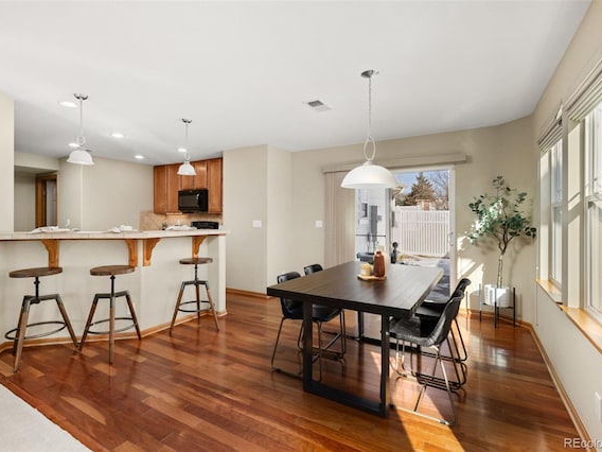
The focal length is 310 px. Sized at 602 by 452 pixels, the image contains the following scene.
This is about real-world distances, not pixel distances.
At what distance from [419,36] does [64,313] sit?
3766mm

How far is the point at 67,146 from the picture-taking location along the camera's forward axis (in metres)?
5.19

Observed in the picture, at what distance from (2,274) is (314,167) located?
426 centimetres

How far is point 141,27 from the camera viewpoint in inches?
78.9

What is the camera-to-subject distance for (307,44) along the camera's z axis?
2218 mm

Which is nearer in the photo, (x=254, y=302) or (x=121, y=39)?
(x=121, y=39)

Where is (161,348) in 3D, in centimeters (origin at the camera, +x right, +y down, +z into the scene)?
(-139, 121, 308)

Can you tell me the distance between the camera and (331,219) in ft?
17.2

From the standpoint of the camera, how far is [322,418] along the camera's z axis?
2024 mm

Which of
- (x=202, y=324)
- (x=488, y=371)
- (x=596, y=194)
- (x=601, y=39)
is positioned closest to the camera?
(x=601, y=39)

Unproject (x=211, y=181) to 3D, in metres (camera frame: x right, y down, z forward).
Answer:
(-1.73, -0.85, 6.01)

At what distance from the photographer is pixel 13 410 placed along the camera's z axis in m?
2.04

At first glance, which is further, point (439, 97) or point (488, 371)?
point (439, 97)

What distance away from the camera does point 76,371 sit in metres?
2.57

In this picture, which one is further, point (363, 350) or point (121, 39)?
point (363, 350)

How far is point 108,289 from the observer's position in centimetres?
327

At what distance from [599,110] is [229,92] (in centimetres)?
285

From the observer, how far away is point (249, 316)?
419cm

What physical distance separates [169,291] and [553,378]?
378 centimetres

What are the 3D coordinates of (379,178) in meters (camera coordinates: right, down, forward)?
(0.65, -0.39, 2.60)

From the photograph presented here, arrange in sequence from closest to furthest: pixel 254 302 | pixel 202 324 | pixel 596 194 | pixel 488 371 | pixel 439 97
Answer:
pixel 596 194
pixel 488 371
pixel 439 97
pixel 202 324
pixel 254 302

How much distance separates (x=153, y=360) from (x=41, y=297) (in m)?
1.12

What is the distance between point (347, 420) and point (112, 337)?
2148 millimetres
